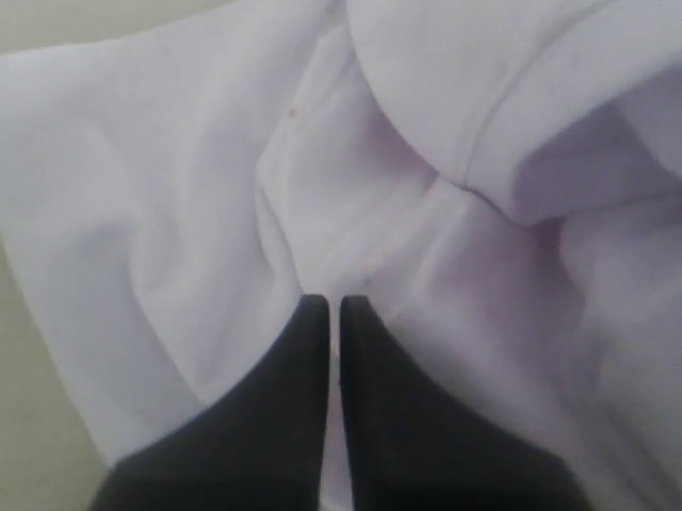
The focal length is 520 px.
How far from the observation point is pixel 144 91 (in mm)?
167

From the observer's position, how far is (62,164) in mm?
156

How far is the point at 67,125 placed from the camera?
0.522ft

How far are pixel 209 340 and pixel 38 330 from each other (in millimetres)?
48

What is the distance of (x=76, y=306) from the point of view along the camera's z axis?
14.9 cm

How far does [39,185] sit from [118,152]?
0.92 inches

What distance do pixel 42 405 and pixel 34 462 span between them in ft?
0.050

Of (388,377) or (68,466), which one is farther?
(68,466)

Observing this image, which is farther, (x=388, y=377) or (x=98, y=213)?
(x=98, y=213)

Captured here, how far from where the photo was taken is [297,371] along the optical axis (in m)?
0.084

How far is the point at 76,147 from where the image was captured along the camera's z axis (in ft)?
0.520

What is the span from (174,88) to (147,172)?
0.095 feet

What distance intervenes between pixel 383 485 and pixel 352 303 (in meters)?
0.064

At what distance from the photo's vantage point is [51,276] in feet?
0.487

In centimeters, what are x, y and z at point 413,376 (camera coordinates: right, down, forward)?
(1.2, 2.3, 8.3)

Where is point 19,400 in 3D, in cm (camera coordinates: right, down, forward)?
(-8.8, 4.6, 14.5)

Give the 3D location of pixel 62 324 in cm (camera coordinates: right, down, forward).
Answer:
(-7.7, 2.6, 14.8)

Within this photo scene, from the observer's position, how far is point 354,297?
0.374 ft

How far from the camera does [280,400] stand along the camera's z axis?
7.5 cm
